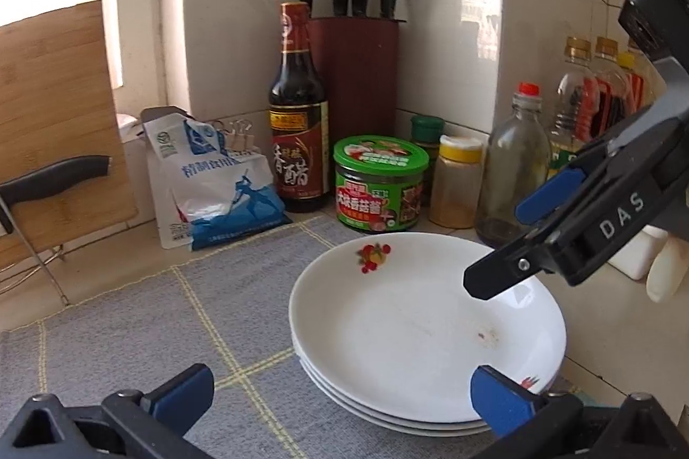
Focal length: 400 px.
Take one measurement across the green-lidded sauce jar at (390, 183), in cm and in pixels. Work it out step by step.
True span ≈ 9.1 cm
Endpoints: (336, 183), (422, 183)
Span in pixels = 422 − 336 = 86 px
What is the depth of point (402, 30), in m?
0.440
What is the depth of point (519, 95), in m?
0.319
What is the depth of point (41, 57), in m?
0.263
